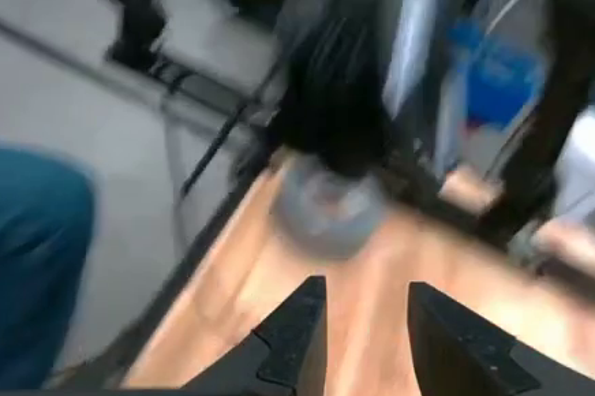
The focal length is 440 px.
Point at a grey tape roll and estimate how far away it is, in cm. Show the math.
Location: (330, 228)
Edge pixels: (279, 194), (377, 227)
Size in pixels = sqrt((377 - 279)**2 + (227 - 194)**2) = 103 px
Real size ~ 12.9 cm
Distance from the camera = focal length * real size / size in pixels = 440 * 12.9 / 103 = 55.1 cm
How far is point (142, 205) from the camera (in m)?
1.433
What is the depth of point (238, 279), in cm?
48.7
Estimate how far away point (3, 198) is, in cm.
55.4
